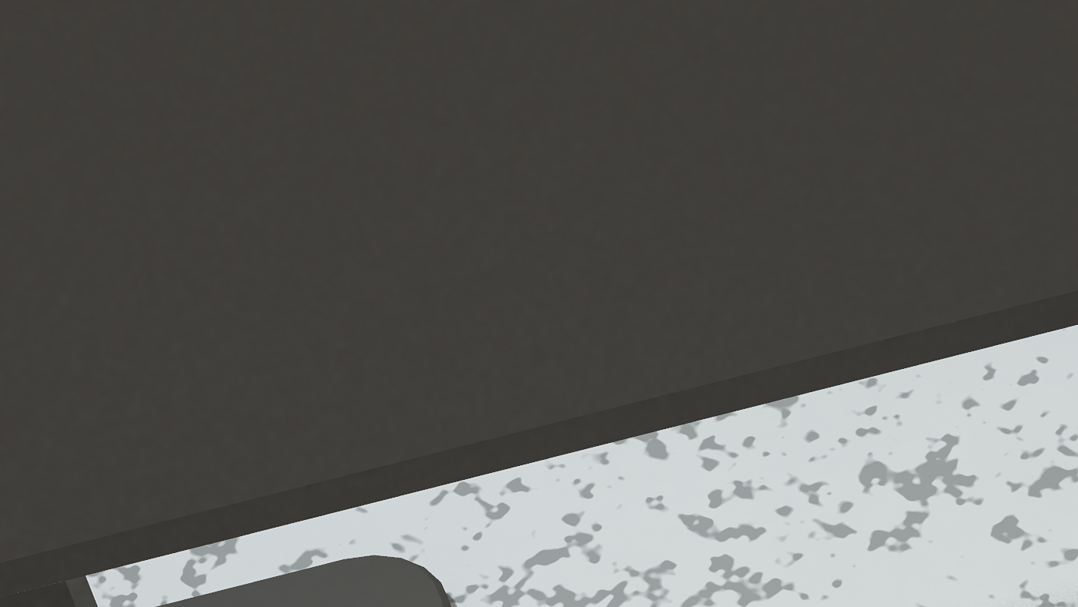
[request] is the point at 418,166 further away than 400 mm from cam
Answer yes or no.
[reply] yes
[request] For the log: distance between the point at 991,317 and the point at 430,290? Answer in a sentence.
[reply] It's about 133 mm.
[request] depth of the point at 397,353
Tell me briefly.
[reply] Roughly 778 mm from the viewpoint.
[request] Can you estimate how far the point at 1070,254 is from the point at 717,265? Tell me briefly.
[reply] Approximately 83 mm.
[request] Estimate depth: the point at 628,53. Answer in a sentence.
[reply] That's 735 mm.
